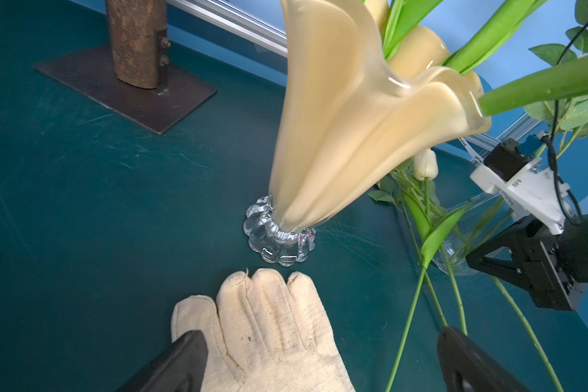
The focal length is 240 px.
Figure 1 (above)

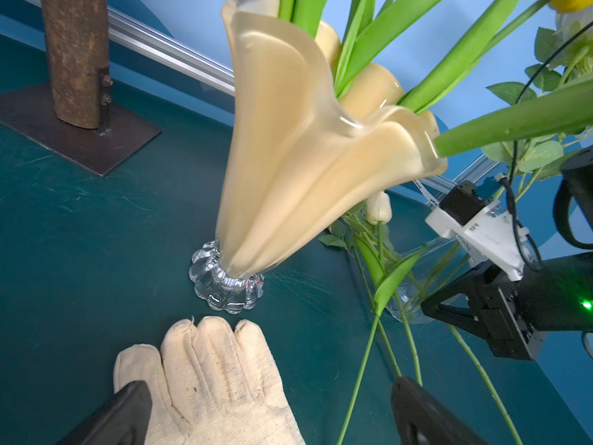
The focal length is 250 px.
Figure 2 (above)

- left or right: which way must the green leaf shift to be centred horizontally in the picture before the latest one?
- left
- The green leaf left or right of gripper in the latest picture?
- right
